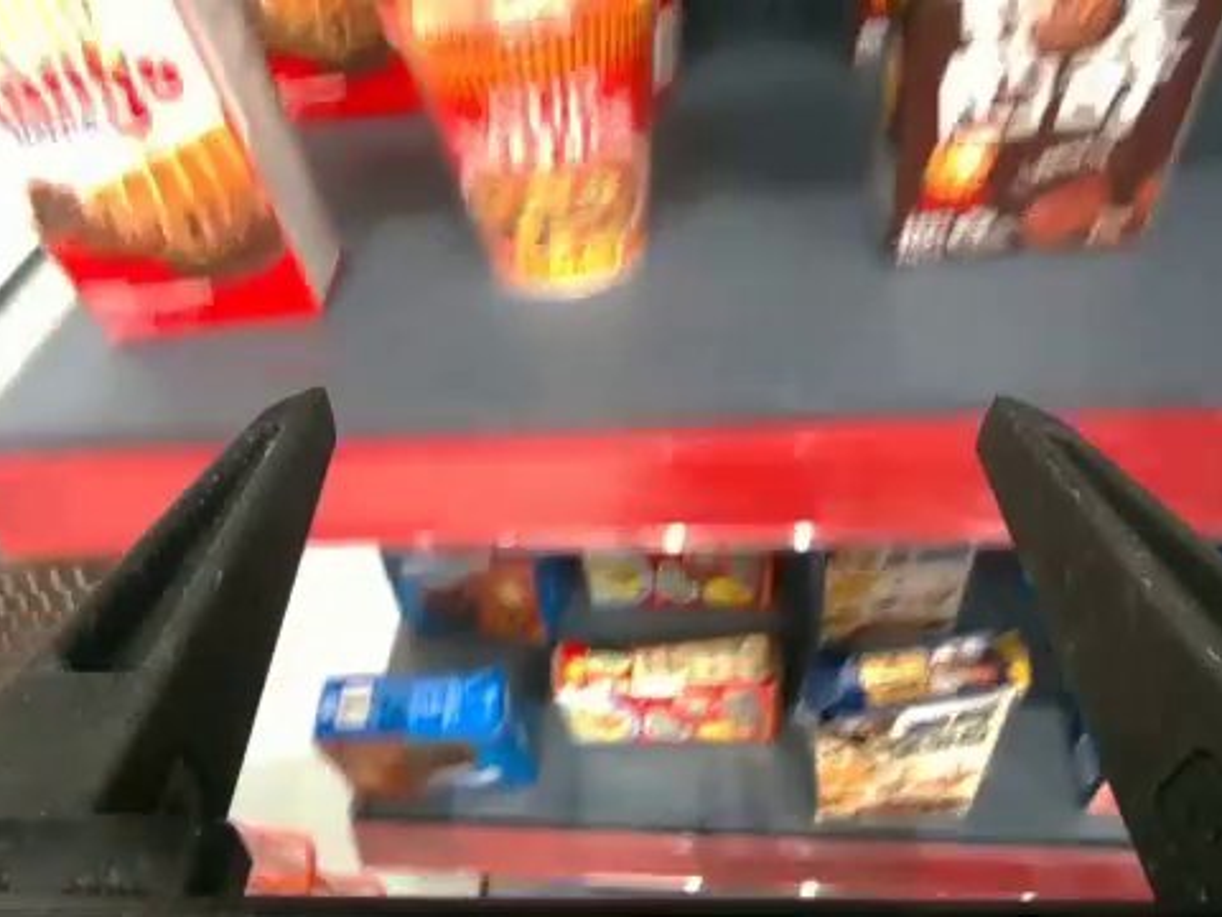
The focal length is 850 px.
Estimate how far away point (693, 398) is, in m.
0.28
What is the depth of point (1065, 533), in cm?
10.2
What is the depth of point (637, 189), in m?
0.31
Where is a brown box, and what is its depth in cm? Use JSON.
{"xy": [1039, 87], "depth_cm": 26.4}
